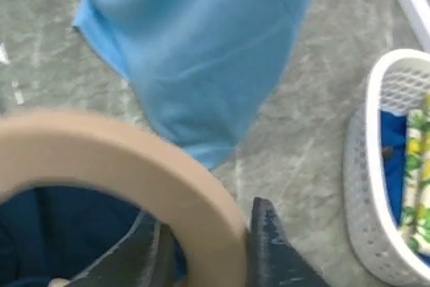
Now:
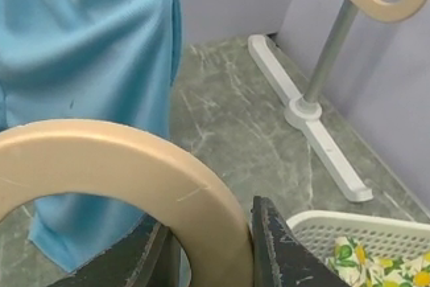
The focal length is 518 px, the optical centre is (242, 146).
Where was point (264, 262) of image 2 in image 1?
on the gripper
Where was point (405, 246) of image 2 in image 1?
out of view
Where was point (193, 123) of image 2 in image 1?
out of view
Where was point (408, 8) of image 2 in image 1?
out of view
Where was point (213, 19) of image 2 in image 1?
out of view
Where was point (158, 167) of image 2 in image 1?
moved
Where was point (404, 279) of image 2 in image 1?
out of view
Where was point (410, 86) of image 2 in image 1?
out of view
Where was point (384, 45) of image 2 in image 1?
out of view
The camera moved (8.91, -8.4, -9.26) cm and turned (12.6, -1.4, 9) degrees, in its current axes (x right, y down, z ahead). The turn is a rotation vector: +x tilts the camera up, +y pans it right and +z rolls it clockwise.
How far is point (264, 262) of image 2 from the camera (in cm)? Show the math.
In image 1: it moves with the camera, so can't triangulate
Depth by eye ~ 9.9 cm
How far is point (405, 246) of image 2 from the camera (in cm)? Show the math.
In image 1: out of view, so can't triangulate
Depth by eye ~ 64.7 cm
